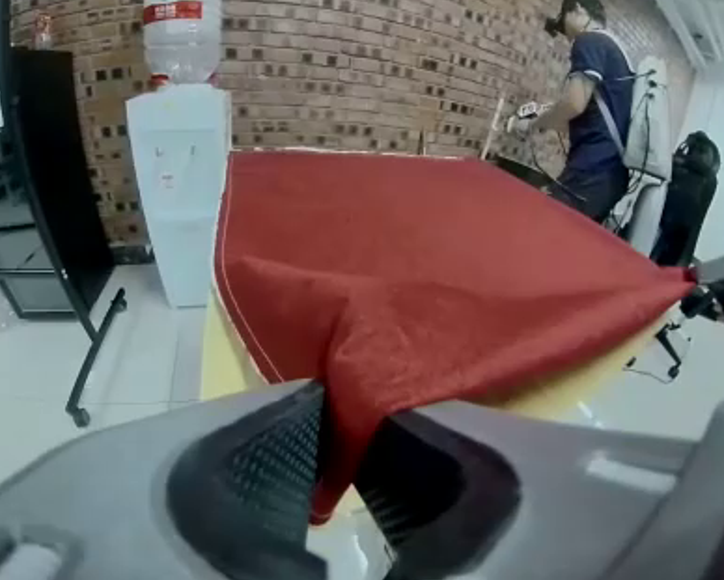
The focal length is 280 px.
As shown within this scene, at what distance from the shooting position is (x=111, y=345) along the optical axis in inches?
34.75

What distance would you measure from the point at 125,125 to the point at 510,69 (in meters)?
1.99

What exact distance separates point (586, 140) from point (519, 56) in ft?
2.87

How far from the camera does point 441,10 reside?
3.030ft

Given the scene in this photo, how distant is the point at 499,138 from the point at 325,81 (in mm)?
1138

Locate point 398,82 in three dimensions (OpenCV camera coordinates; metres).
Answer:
(0.190, -0.968, 1.118)

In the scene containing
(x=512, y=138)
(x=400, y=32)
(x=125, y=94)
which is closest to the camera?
(x=125, y=94)

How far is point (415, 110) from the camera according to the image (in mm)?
1240

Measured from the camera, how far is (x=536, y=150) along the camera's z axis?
66.14 inches

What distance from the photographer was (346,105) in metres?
1.11

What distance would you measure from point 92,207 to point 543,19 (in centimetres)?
265.3

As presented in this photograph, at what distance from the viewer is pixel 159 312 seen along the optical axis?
107.0 centimetres

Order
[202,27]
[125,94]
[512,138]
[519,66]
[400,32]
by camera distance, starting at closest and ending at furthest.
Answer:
[202,27]
[125,94]
[400,32]
[519,66]
[512,138]

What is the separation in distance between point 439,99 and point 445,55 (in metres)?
0.23

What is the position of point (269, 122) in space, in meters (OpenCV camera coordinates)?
(-0.399, -0.727, 1.053)

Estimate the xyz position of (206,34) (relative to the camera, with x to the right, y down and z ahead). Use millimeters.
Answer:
(-467, -765, 569)

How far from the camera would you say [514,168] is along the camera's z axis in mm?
1390

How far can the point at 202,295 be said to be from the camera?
3.569ft

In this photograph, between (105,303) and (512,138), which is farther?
(512,138)

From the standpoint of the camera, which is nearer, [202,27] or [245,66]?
[202,27]

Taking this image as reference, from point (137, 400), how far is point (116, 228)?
2.882 ft

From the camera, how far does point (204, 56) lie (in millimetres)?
624

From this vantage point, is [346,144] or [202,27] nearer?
[202,27]
